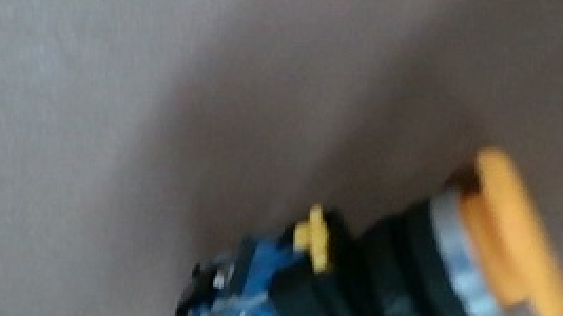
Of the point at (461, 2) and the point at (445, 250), the point at (445, 250) is higher.
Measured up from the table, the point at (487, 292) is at 1.2 inches.
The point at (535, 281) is 1.3 inches above the table.
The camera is 6.6 inches above the table.
